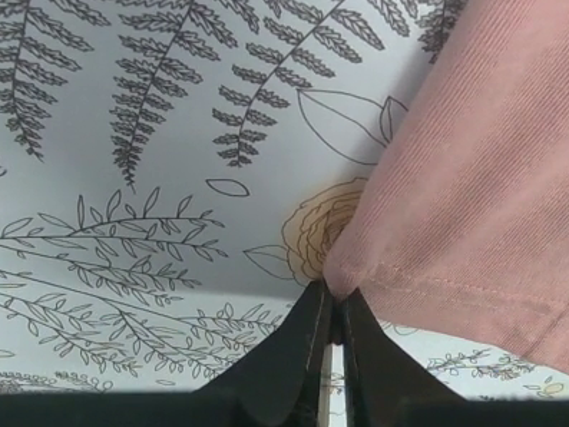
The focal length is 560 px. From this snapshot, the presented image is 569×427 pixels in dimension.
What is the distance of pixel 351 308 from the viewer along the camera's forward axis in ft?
0.396

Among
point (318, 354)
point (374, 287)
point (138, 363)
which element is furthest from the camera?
point (138, 363)

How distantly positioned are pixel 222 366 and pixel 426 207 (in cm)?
8.6

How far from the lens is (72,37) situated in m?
0.098

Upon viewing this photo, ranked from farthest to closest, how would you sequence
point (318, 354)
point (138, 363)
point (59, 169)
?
point (138, 363), point (59, 169), point (318, 354)

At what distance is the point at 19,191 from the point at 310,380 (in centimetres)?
7.5

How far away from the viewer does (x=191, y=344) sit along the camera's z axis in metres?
0.165

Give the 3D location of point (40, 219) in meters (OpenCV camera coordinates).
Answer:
(-0.053, 0.002, 0.127)

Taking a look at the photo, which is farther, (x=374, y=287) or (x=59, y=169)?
(x=374, y=287)

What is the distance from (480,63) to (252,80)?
4.1 cm

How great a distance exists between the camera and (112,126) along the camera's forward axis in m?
0.111

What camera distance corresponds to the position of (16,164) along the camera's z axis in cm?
11.6

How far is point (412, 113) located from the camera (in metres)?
0.106

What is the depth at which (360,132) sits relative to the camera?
0.114 meters

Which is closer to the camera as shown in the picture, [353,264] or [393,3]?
[393,3]

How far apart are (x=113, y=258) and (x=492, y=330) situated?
10.5cm

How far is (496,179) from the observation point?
0.118m

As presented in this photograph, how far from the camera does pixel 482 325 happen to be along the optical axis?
0.156 meters

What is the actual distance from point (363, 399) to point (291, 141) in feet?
0.188

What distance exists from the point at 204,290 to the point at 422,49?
8.2cm

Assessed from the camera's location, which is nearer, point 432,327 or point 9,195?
point 9,195

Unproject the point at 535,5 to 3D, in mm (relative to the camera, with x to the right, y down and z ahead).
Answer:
(41, -34, 89)

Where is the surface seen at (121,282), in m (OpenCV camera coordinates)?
(-0.040, 0.017, 0.143)
